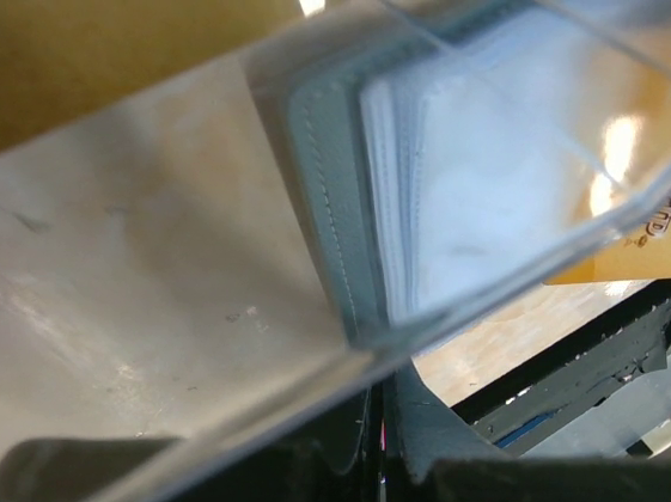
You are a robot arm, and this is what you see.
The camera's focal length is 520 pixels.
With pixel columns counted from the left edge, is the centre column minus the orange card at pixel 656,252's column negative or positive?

negative

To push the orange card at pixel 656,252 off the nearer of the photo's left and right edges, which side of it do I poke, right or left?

left

